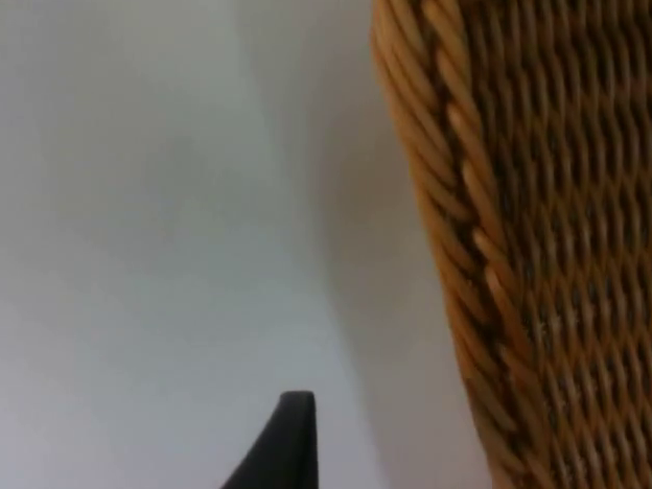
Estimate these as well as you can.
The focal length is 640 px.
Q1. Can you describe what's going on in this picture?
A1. A brown woven item with a thick braided edge fills the right side of the view, next to a plain, pale surface. A dark, pointed shape, probably part of the gripper, pokes in from the bottom. Nothing else stands out in the scene.

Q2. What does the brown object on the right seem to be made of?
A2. It seems to be made of woven wicker or a similar cane-like material.

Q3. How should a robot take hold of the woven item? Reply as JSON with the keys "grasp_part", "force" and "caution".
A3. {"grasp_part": "braided rim", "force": "gentle but firm", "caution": "avoid snagging or bending the woven strands"}

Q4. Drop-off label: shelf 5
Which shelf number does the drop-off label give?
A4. Shelf 5

Q5. Less than 3 in between the lens and the basket wall seen at <534, 256>?
A5. no

Q6. What depth would a depth sensor at the camera report for the spot at pixel <71, 106>? Answer in a sentence.
A6. The camera sees the spot at pixel <71, 106> at a depth of 6.7 in.

Q7. Judging from the image, how far is the spot at pixel <246, 198> from the basket wall seen at <534, 256>? Answer in a sentence.
A7. The distance from the spot at pixel <246, 198> to the basket wall seen at <534, 256> is 3.4 in.

